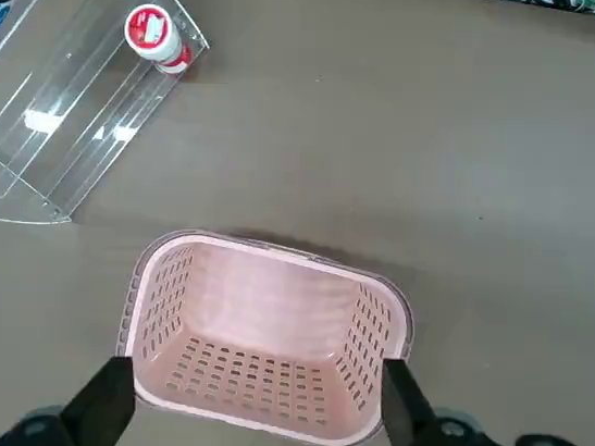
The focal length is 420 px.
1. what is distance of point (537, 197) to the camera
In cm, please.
61.4 cm.
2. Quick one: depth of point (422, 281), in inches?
24.4 in.
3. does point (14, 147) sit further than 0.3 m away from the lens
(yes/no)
Yes.
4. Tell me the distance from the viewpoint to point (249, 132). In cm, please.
59.1 cm.
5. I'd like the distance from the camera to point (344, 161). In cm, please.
59.9 cm.
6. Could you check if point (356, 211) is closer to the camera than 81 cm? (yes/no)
Yes.
